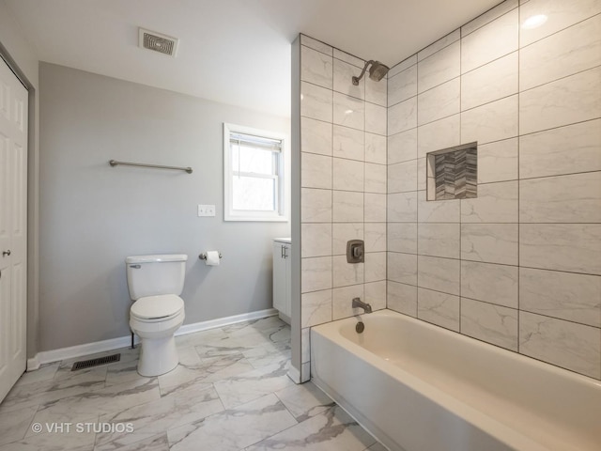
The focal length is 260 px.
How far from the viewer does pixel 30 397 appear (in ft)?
5.16

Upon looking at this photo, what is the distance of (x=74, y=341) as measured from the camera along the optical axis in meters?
2.06

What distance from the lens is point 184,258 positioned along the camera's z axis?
227 cm

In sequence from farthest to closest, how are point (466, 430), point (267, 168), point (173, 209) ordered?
point (267, 168) → point (173, 209) → point (466, 430)

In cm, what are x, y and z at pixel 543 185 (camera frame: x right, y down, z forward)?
(118, -19, 129)

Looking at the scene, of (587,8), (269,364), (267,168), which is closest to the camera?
(587,8)

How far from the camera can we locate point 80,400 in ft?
5.09

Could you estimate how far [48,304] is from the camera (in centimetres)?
198

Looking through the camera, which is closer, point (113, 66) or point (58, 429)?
point (58, 429)

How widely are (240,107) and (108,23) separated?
126 centimetres

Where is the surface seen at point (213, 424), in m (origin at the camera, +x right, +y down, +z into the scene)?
(-0.45, 1.03, 1.37)

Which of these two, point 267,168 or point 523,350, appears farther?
point 267,168

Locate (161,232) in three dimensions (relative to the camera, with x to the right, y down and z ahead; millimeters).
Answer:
(-1249, 63, 2365)

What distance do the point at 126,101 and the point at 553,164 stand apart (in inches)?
116

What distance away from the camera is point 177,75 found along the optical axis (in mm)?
2170

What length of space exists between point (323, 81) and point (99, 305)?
96.3 inches

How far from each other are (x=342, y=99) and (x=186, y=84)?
1.40 m

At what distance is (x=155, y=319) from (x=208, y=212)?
112 cm

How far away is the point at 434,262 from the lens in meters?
1.78

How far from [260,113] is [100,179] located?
163cm

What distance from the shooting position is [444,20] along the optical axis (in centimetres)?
158

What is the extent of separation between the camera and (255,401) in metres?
1.54

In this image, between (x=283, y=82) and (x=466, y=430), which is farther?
(x=283, y=82)
